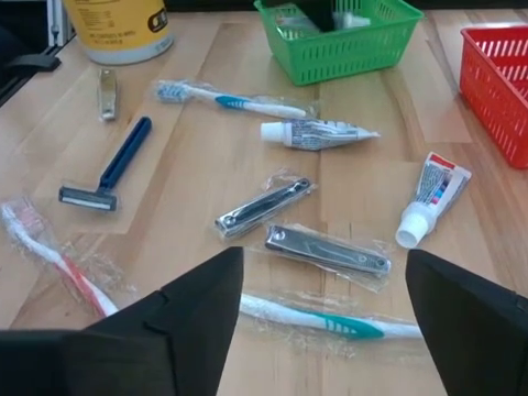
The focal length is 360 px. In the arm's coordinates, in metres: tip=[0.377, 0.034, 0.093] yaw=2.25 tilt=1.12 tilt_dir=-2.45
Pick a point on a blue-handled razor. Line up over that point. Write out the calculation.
Blue-handled razor: pixel (99, 199)
Where the gripper would land: (325, 376)
Offset right in the image ≈ -0.159 m
Offset up in the image ≈ 0.117 m
Image right, in the arm's axes = (cos(yaw), sin(yaw)) = (cos(2.25), sin(2.25)) = (-0.628, 0.778)
Image up, in the arm's axes = (-sin(yaw), cos(yaw)) = (-0.778, -0.628)
Move = offset right × image right + offset up × image up = -0.159 × (-0.628, 0.778) + 0.117 × (-0.778, -0.628) = (0.009, -0.197) m
New position = tip + move = (0.377, 0.034) + (0.009, -0.197) = (0.386, -0.163) m
Length of the move = √(0.009² + (-0.197)²) = 0.197 m
Already lined up (within 0.02 m)? 0.197 ≥ 0.02, so no
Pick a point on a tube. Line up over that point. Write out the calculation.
Tube: pixel (444, 179)
Where the gripper would land: (325, 376)
Offset right in the image ≈ 0.094 m
Offset up in the image ≈ 0.131 m
Image right, in the arm's axes = (cos(yaw), sin(yaw)) = (cos(2.25), sin(2.25)) = (-0.628, 0.778)
Image up, in the arm's axes = (-sin(yaw), cos(yaw)) = (-0.778, -0.628)
Move = offset right × image right + offset up × image up = 0.094 × (-0.628, 0.778) + 0.131 × (-0.778, -0.628) = (-0.161, -0.009) m
New position = tip + move = (0.377, 0.034) + (-0.161, -0.009) = (0.216, 0.025) m
Length of the move = √((-0.161)² + (-0.009)²) = 0.161 m
Already lined up (within 0.02 m)? 0.161 ≥ 0.02, so no
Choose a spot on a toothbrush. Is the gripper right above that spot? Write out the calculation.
Toothbrush: pixel (173, 89)
Where the gripper would land: (325, 376)
Offset right in the image ≈ -0.145 m
Offset up in the image ≈ 0.276 m
Image right, in the arm's axes = (cos(yaw), sin(yaw)) = (cos(2.25), sin(2.25)) = (-0.628, 0.778)
Image up, in the arm's axes = (-sin(yaw), cos(yaw)) = (-0.778, -0.628)
Move = offset right × image right + offset up × image up = -0.145 × (-0.628, 0.778) + 0.276 × (-0.778, -0.628) = (-0.124, -0.286) m
New position = tip + move = (0.377, 0.034) + (-0.124, -0.286) = (0.253, -0.252) m
Length of the move = √((-0.124)² + (-0.286)²) = 0.312 m
Lined up (within 0.02 m)? 0.312 ≥ 0.02, so no
